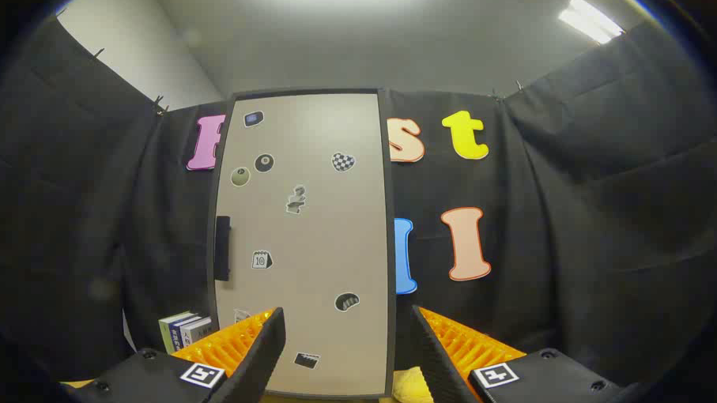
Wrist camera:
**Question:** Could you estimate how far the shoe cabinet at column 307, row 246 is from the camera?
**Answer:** 483 millimeters

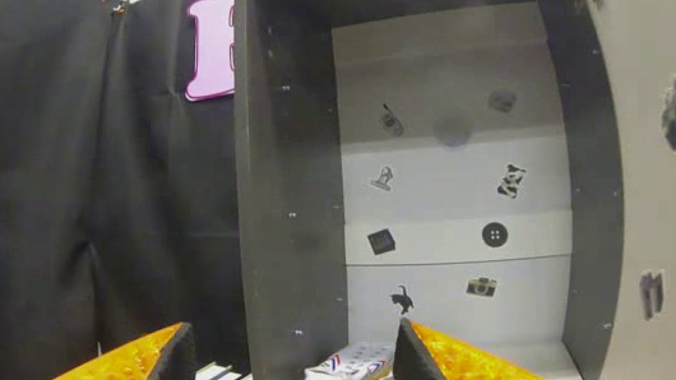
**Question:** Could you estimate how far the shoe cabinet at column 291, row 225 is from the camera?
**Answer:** 466 millimeters

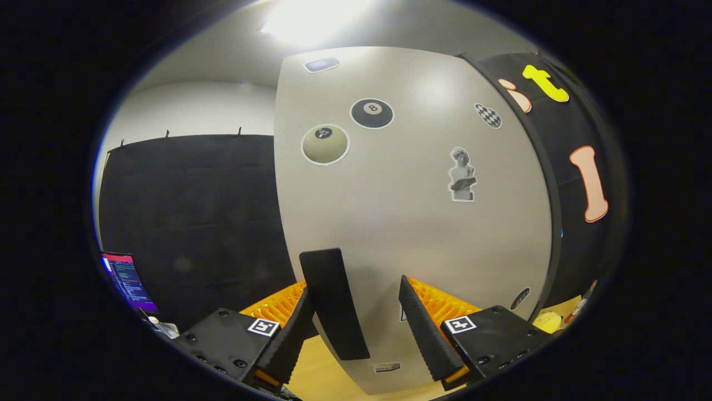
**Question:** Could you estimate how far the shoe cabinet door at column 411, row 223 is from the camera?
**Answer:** 145 millimeters

